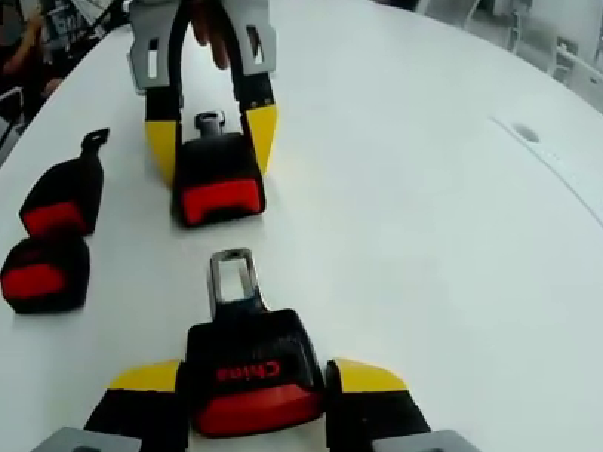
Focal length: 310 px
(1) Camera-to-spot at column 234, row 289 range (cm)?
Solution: 14.8
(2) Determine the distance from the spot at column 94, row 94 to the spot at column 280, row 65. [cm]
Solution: 26.8
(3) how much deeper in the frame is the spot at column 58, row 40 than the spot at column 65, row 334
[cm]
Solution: 161.3
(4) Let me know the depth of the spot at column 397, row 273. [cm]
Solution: 16.2
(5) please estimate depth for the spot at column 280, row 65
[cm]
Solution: 38.1
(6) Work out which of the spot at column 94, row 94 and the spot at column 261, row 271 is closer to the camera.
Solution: spot at column 261, row 271
